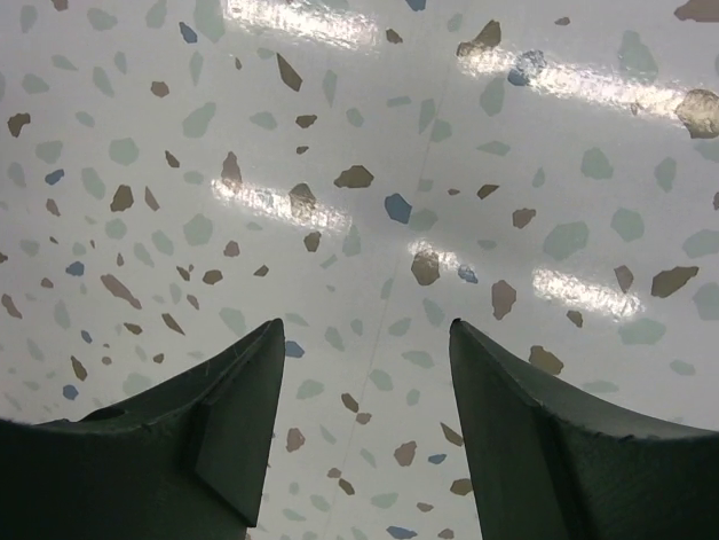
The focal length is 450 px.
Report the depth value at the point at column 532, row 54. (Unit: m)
0.184 m.
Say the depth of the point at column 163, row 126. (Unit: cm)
23.8 cm.
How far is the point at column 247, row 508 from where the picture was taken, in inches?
4.1 in.
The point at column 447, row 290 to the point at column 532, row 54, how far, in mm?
112 mm.
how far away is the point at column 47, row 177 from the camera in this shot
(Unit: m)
0.269 m.
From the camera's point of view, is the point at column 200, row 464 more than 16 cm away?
No.
